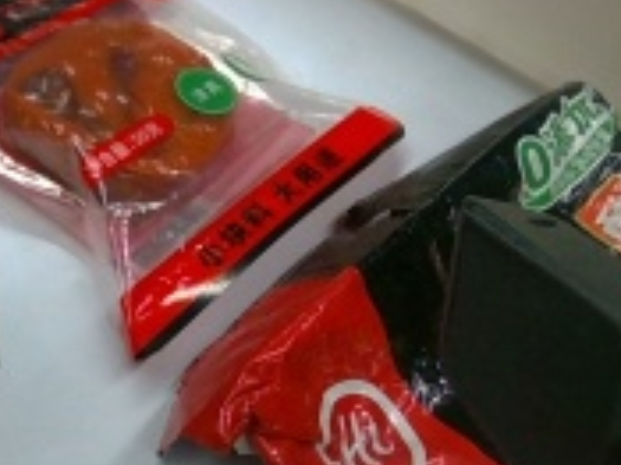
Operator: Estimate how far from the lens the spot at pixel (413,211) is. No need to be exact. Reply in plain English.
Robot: 186 mm from the camera.
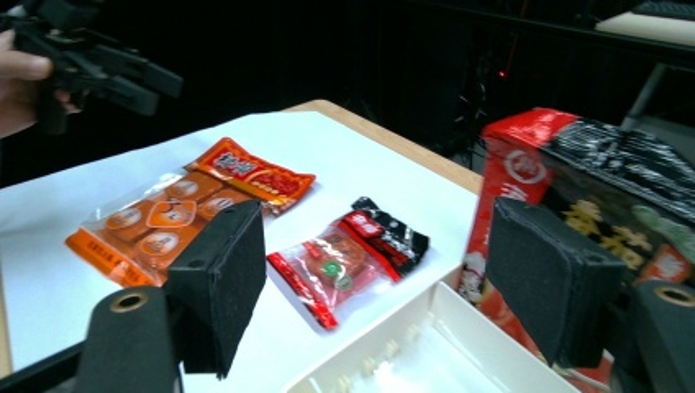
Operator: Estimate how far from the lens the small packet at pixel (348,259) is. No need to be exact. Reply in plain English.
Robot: 369 mm from the camera.
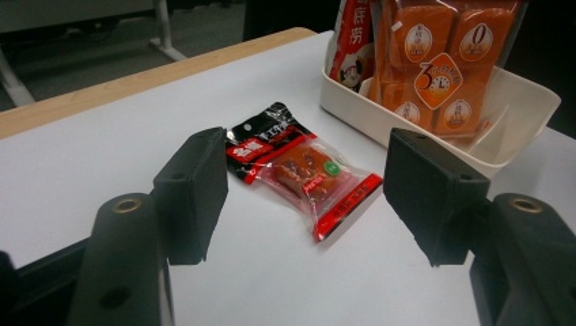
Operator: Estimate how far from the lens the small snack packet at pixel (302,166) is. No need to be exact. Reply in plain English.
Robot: 284 mm from the camera.
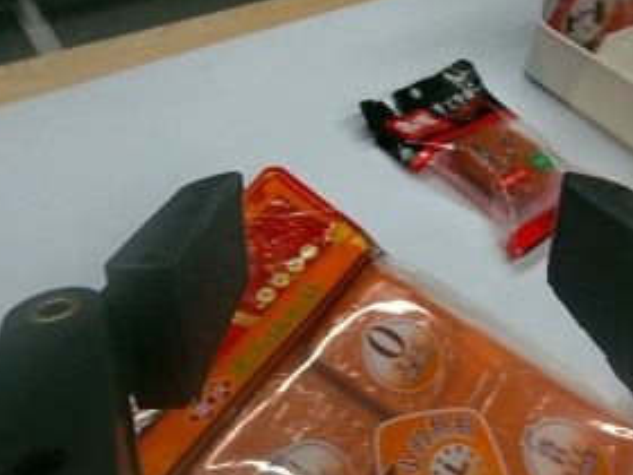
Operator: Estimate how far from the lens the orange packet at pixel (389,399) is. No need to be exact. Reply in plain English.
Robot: 209 mm from the camera.
